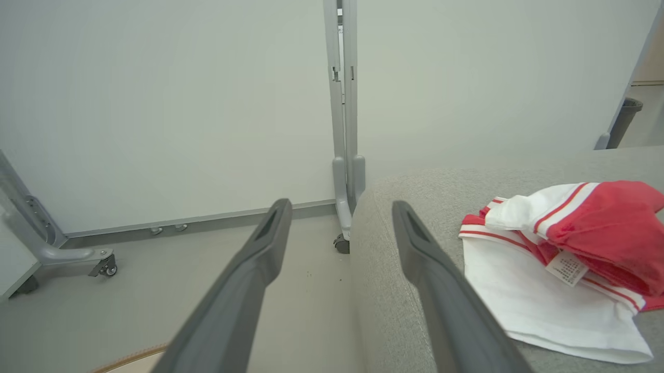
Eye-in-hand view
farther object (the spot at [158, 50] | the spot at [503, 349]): spot at [158, 50]
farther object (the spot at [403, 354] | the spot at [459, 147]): spot at [459, 147]
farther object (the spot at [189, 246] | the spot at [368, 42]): spot at [189, 246]
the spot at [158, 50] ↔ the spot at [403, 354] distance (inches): 31.2
